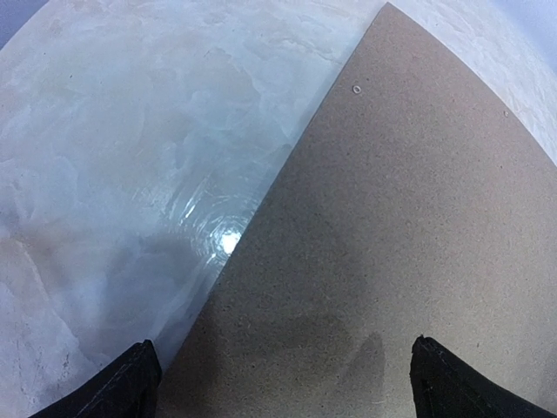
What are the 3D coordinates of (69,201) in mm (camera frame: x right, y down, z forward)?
(-80, -3, 98)

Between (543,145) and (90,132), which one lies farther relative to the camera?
(543,145)

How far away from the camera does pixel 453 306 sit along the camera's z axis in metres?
0.133

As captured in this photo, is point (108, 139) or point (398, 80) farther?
point (398, 80)

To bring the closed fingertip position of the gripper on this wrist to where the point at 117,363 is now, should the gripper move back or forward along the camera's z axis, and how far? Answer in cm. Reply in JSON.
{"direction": "back", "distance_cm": 1.9}

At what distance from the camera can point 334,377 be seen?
0.110 meters

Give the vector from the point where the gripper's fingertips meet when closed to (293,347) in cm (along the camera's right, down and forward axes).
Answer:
(0.4, 0.1, 1.4)

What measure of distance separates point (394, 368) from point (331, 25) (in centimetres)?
17.7

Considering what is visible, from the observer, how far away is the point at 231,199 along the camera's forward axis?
11.6cm

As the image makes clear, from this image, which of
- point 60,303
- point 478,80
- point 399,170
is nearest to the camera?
point 60,303

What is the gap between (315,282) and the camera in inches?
4.56

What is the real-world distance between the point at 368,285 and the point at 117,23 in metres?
0.169

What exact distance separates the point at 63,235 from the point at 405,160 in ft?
0.502

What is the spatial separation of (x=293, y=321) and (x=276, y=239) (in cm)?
3.2

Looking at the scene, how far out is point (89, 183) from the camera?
102mm

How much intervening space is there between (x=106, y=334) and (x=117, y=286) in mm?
19

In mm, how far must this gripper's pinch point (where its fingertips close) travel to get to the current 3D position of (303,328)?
19

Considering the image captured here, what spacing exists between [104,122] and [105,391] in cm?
9.8

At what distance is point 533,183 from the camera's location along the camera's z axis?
176 millimetres

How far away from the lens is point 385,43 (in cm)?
15.6

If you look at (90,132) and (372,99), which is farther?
(372,99)

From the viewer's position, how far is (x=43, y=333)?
0.281 feet

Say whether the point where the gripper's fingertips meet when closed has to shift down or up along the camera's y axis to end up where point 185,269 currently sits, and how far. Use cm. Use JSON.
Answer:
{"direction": "up", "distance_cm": 2.9}

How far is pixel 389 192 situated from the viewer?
133mm

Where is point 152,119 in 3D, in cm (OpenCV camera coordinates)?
(-5.1, -3.6, 11.3)

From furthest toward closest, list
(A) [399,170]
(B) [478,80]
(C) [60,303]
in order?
(B) [478,80] > (A) [399,170] > (C) [60,303]

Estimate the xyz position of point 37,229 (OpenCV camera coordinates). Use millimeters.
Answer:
(-93, 8, 93)
